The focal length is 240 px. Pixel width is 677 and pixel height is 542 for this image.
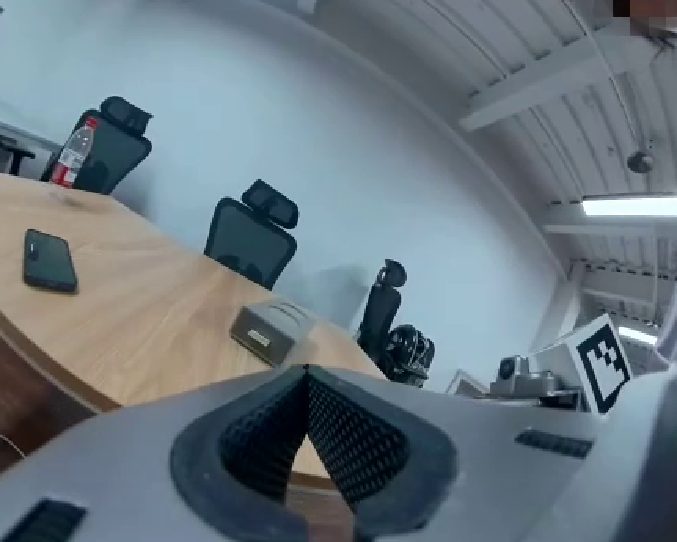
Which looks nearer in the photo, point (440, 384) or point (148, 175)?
point (148, 175)

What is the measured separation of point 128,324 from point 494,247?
9.540ft

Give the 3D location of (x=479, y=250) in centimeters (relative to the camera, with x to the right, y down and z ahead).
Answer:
(145.8, -19.1, 231.4)

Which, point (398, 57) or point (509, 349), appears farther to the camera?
point (509, 349)

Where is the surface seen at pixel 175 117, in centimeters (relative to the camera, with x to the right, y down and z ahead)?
(-117.5, -114.1, 127.7)

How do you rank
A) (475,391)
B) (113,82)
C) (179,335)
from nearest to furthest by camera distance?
(179,335) → (113,82) → (475,391)

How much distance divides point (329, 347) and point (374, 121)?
6.048 ft

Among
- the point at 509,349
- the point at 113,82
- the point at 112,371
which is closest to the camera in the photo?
the point at 112,371

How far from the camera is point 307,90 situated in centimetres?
155.3

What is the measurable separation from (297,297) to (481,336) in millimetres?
2132

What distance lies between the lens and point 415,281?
6.964ft

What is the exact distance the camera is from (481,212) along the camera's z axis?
2.254 metres

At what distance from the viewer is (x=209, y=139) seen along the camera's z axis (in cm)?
140.1

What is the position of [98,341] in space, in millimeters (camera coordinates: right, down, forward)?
(-262, 87, 180)

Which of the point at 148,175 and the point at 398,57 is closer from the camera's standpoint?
the point at 148,175

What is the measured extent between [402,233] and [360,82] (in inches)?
52.92

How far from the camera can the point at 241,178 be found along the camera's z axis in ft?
5.024

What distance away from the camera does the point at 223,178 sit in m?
1.491

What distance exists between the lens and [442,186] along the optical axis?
2062 mm

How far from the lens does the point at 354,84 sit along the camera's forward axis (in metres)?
1.656

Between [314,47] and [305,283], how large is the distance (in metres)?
1.987

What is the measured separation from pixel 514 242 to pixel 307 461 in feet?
10.125

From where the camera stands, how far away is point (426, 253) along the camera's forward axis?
2116mm
